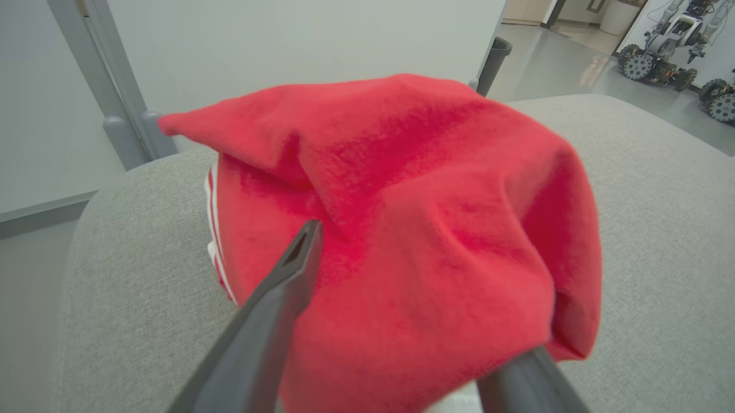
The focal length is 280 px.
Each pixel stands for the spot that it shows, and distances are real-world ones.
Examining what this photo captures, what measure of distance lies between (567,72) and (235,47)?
267.7 centimetres

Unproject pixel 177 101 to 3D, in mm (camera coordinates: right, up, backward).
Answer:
(-388, 214, -568)

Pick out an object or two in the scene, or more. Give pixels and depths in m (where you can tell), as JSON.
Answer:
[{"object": "seat", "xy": [126, 276], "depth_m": 0.205}, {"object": "red garment", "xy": [414, 172]}]

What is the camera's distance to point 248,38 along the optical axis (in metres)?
0.560

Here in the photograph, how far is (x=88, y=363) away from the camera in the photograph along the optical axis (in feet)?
0.549

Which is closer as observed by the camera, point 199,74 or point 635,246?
point 635,246

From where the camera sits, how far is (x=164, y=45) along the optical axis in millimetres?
498

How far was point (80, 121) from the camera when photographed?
1.656 feet

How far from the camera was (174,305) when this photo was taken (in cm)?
18.9

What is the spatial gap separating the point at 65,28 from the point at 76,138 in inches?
7.88

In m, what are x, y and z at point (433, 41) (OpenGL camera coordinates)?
(0.190, 0.462, -0.786)

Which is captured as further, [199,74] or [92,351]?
[199,74]

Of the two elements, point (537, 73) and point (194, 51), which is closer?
point (194, 51)

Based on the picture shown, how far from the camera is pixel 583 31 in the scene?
335.2 centimetres

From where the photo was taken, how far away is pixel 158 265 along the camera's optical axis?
210mm

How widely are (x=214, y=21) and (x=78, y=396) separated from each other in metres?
0.591

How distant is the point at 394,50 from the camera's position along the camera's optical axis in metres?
0.748

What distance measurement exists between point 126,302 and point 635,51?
353.0 centimetres
